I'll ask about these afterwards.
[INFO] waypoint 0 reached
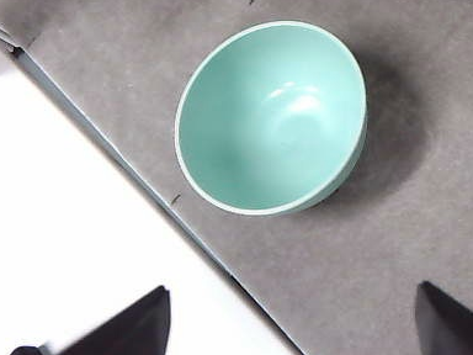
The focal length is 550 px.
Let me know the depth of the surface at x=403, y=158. Around 0.332 metres.
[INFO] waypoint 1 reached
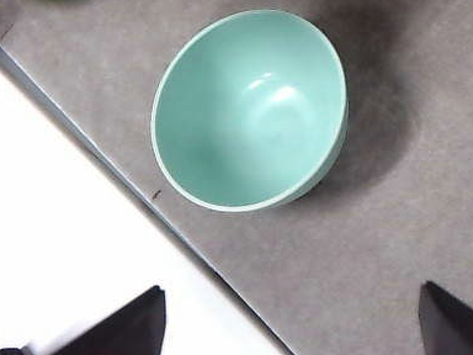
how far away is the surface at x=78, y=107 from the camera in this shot Around 0.439 metres.
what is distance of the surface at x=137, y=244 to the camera Around 0.384 metres.
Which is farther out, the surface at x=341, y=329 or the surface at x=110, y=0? The surface at x=110, y=0.
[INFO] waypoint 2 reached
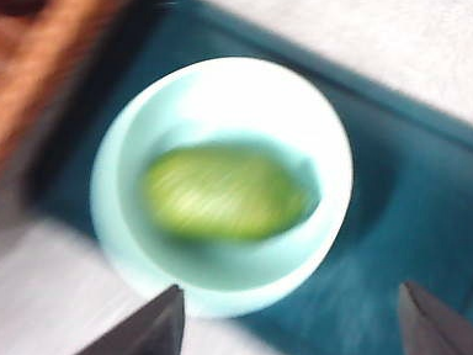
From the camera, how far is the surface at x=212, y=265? Around 0.285 metres.
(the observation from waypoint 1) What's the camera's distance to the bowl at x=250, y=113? Around 0.365 metres.
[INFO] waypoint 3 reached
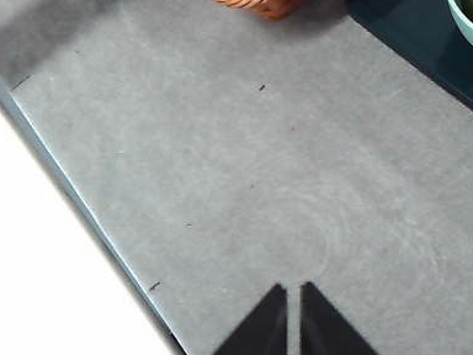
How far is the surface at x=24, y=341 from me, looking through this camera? Around 0.385 metres.
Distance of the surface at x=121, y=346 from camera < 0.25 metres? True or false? False.
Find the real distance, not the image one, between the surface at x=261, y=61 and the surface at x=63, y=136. Around 0.164 metres.
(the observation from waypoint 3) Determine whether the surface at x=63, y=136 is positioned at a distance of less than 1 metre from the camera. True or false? True.
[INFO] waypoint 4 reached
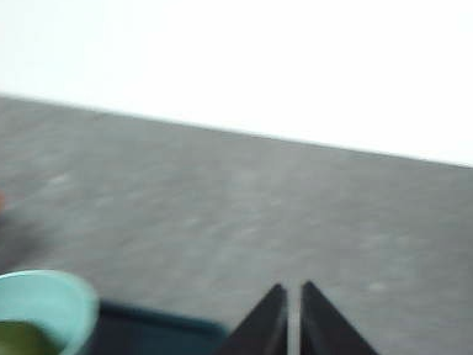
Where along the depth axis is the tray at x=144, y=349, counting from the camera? Around 0.464 metres.
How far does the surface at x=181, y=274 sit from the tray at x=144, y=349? Around 0.097 metres.
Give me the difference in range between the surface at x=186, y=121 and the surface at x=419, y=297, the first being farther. Around 0.328 metres.
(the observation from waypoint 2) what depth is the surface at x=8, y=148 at Around 0.332 metres.
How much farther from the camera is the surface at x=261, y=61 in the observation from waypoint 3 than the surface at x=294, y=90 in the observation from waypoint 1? 0.059 metres.
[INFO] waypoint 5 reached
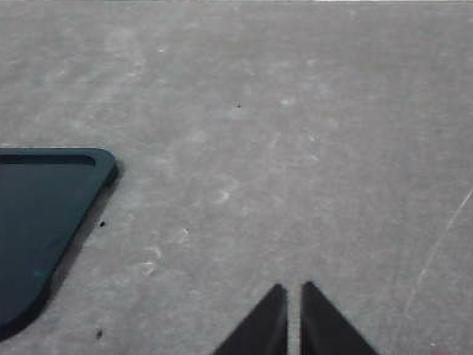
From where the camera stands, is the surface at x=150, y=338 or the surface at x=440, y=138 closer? The surface at x=150, y=338.
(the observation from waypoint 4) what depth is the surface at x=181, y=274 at Around 0.547 metres.
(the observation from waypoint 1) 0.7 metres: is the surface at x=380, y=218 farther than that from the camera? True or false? False.
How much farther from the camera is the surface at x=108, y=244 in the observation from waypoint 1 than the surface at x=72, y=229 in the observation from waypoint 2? 0.058 metres.
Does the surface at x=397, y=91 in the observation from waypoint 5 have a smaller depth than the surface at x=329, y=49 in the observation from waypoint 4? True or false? True.
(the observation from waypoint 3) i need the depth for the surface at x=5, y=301 Around 0.402 metres.
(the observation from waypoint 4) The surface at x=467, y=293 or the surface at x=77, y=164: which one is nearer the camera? The surface at x=467, y=293.
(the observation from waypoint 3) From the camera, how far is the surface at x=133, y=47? Around 0.457 metres.
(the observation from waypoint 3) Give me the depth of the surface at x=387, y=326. Around 0.316 metres.
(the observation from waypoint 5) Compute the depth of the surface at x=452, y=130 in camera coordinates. Around 0.399 metres.
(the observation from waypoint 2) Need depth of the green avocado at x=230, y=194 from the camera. Around 0.264 metres.
